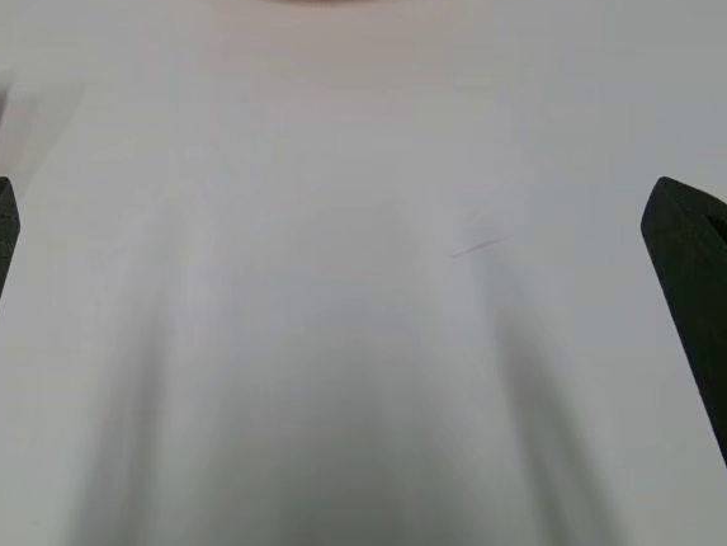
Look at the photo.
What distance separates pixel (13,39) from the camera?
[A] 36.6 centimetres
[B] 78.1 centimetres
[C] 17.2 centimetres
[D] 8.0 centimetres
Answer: A
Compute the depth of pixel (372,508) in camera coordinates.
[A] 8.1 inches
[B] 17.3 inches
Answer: A
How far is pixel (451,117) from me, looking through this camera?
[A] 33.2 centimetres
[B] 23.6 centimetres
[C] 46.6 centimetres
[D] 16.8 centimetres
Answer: A
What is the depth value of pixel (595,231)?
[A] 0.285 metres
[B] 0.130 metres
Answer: A
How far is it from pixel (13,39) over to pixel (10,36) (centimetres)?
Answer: 0.6 centimetres
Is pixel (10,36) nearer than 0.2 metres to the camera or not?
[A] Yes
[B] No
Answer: B
